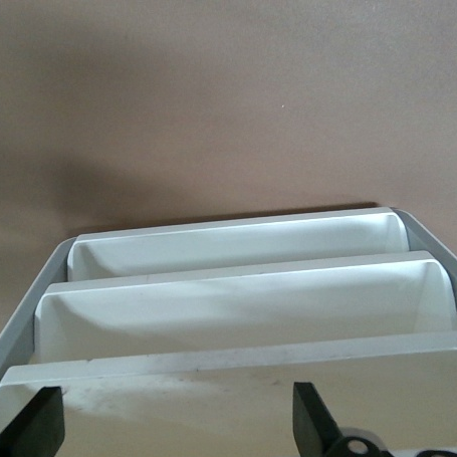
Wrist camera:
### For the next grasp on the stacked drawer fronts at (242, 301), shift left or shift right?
Right

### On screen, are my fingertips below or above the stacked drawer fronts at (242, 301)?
Below

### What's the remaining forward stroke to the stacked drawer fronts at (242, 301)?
9.2 cm

